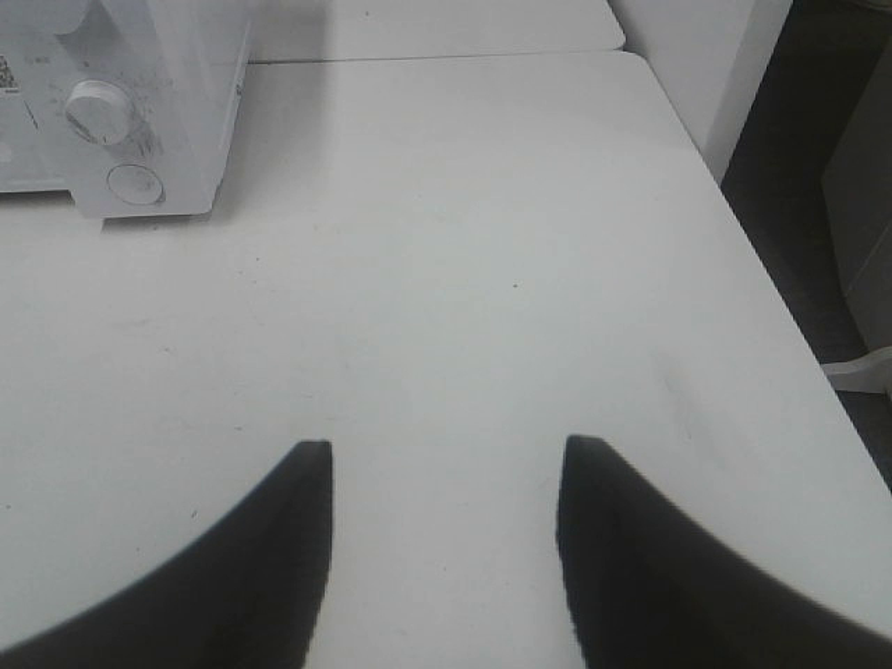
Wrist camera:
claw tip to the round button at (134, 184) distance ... 44.3cm
